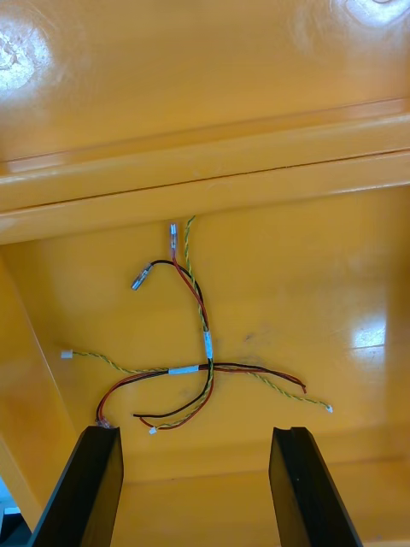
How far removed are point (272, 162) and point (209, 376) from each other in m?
0.180

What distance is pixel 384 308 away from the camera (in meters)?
0.248

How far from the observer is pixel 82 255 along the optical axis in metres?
0.229

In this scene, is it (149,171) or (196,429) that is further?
(196,429)

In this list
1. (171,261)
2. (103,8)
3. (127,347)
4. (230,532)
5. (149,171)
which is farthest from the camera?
(230,532)

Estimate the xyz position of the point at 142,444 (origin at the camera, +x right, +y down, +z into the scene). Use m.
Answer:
(-0.050, 0.154, 0.303)

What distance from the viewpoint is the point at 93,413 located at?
0.287m

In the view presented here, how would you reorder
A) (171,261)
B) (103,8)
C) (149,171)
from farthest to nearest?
1. (171,261)
2. (103,8)
3. (149,171)

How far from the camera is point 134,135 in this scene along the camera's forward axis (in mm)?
199

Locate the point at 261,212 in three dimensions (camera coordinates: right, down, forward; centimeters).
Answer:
(4.1, -3.9, 21.8)

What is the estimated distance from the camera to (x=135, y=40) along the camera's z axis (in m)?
0.179

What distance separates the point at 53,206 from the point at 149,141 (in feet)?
0.249

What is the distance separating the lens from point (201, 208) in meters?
0.153

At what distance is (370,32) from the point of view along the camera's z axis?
179 mm

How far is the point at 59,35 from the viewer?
0.178 m

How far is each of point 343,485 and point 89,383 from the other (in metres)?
0.244

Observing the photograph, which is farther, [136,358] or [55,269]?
[136,358]

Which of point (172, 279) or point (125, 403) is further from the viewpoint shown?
point (125, 403)

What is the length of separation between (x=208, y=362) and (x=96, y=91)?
0.199 m

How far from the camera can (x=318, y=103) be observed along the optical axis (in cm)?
19.2

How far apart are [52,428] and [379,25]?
1.135 ft

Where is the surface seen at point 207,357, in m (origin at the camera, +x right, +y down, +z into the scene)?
(0.008, 0.065, 0.261)

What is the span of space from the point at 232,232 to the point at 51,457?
0.731 feet
